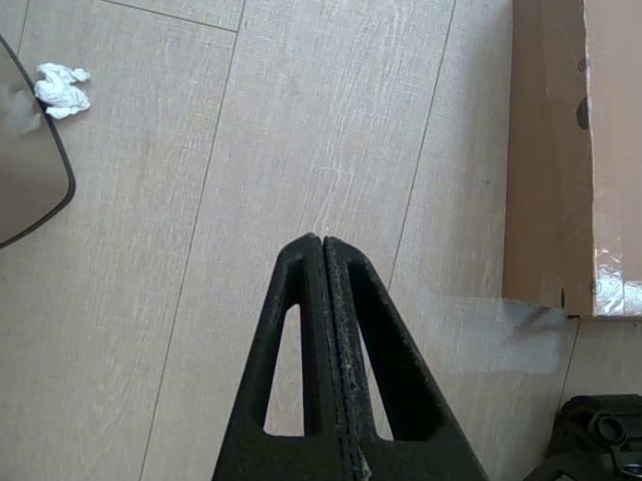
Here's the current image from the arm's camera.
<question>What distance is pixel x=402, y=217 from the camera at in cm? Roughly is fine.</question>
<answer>About 67cm</answer>
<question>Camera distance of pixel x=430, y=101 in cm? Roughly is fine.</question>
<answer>About 68cm</answer>
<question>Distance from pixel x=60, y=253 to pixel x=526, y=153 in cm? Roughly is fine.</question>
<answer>About 51cm</answer>
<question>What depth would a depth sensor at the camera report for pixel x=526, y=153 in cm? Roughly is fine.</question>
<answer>About 64cm</answer>
